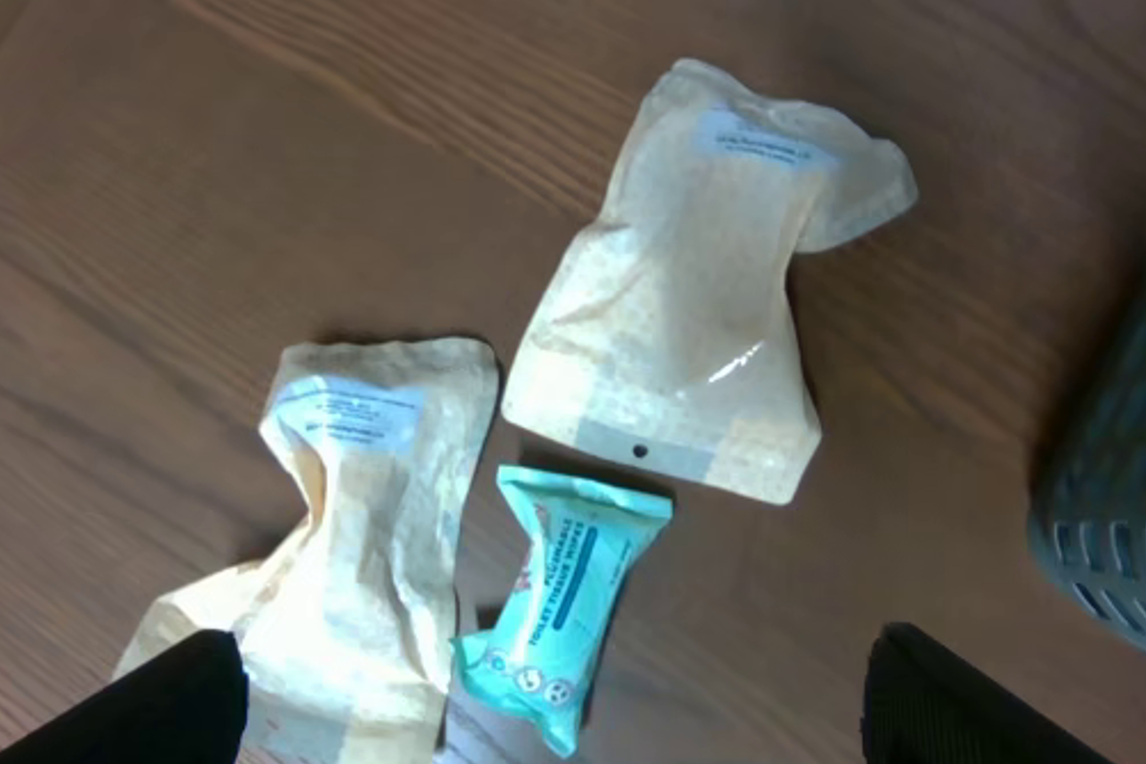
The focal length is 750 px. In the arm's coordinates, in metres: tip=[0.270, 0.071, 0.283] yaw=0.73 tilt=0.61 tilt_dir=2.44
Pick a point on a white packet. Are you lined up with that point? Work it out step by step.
White packet: pixel (655, 371)
Spot straight below the gripper: (560, 566)
Gap right in the picture ≈ 0.046 m
Gap up in the picture ≈ 0.093 m
Picture right, in the arm's axes = (cos(yaw), sin(yaw)) = (cos(0.73), sin(0.73)) = (0.745, 0.667)
Picture up, in the arm's axes = (-sin(yaw), cos(yaw)) = (-0.667, 0.745)
Move = gap right × picture right + gap up × picture up = 0.046 × (0.745, 0.667) + 0.093 × (-0.667, 0.745) = (-0.028, 0.100) m
Target = tip + move = (0.270, 0.071) + (-0.028, 0.100) = (0.242, 0.171) m
Distance to move = √((-0.028)² + 0.100²) = 0.104 m
Lined up (within 0.02 m)? 0.104 ≥ 0.02, so no
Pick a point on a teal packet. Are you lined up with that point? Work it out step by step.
Teal packet: pixel (593, 522)
Spot straight below the gripper: (560, 566)
Gap right in the picture ≈ 0.016 m
Gap up in the picture ≈ 0.021 m
Picture right, in the arm's axes = (cos(yaw), sin(yaw)) = (cos(0.73), sin(0.73)) = (0.745, 0.667)
Picture up, in the arm's axes = (-sin(yaw), cos(yaw)) = (-0.667, 0.745)
Move = gap right × picture right + gap up × picture up = 0.016 × (0.745, 0.667) + 0.021 × (-0.667, 0.745) = (-0.002, 0.026) m
Target = tip + move = (0.270, 0.071) + (-0.002, 0.026) = (0.268, 0.097) m
Distance to move = √((-0.002)² + 0.026²) = 0.026 m
Lined up (within 0.02 m)? 0.026 ≥ 0.02, so no
